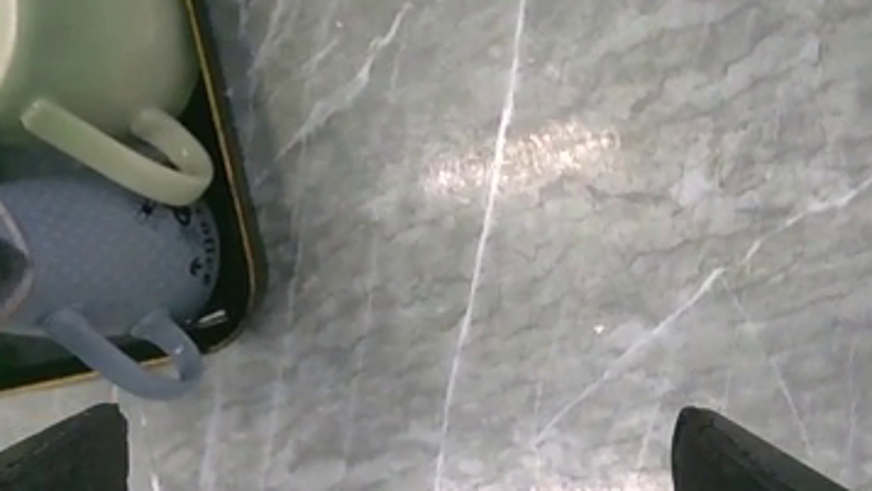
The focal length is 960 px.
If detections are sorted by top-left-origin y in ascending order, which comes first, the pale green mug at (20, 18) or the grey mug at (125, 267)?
the pale green mug
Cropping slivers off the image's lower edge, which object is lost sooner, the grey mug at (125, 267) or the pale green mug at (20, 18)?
the grey mug
